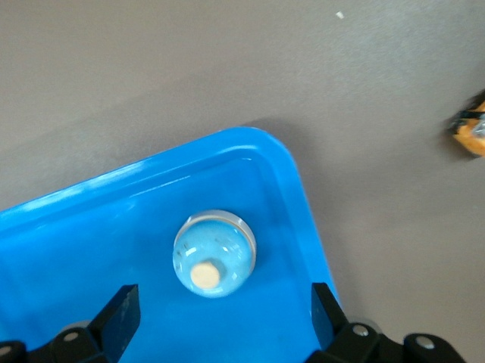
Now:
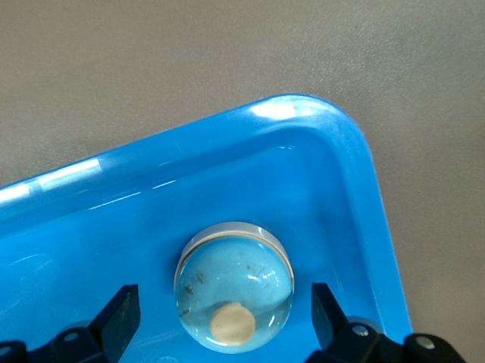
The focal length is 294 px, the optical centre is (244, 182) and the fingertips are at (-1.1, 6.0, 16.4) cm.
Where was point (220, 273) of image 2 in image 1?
[198, 244]
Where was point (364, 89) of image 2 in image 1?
[306, 116]
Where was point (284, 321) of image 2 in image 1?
[244, 277]
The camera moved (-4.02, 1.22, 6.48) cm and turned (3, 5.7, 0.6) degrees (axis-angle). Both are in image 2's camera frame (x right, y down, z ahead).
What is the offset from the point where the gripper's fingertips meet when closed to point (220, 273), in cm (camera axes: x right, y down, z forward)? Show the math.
Match in image 1: (198, 244)
Lens distortion: small
Corrected for the turn = (198, 244) rotated by (-3, -5.7, -0.6) degrees = (167, 262)
Shift in x = 167 - 220 = -53 px
Pixels from centre = 167 - 244 = -77 px
Depth = (focal length * move right - pixels from centre * move ahead) / shift = (294 * (-4.02) - (-77) * 6.48) / (-53) = (-1181.88 - (-498.96)) / (-53) = -682.92 / (-53) = 12.9 cm
Right of the camera = (x - centre x) * depth / focal length = (220 - 244) * 12.9 / 294 = -1.1 cm
Down from the camera = (y - centre y) * depth / focal length = (273 - 182) * 12.9 / 294 = 4.0 cm
From the fingertips = (right, down, depth) - fingertips = (-1.1, 4.0, 12.9) - (-1.1, 6.0, 16.4) = (0.0, -2.0, -3.5) cm
Would the fingertips close on that exact spot? no
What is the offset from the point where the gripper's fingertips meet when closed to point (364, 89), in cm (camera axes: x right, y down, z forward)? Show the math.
Match in image 1: (306, 116)
Lens distortion: small
Corrected for the turn = (306, 116) rotated by (-3, -5.7, -0.6) degrees = (275, 132)
Shift in x = 275 - 364 = -89 px
Pixels from centre = 275 - 244 = 31 px
Depth = (focal length * move right - pixels from centre * move ahead) / shift = (294 * (-4.02) - 31 * 6.48) / (-89) = (-1181.88 - 200.88) / (-89) = -1382.76 / (-89) = 15.5 cm
Right of the camera = (x - centre x) * depth / focal length = (364 - 244) * 15.5 / 294 = 6.3 cm
Down from the camera = (y - centre y) * depth / focal length = (89 - 182) * 15.5 / 294 = -4.9 cm
From the fingertips = (right, down, depth) - fingertips = (6.3, -4.9, 15.5) - (-1.1, 6.0, 16.4) = (7.4, -10.9, -0.9) cm
Would the fingertips close on that exact spot? no
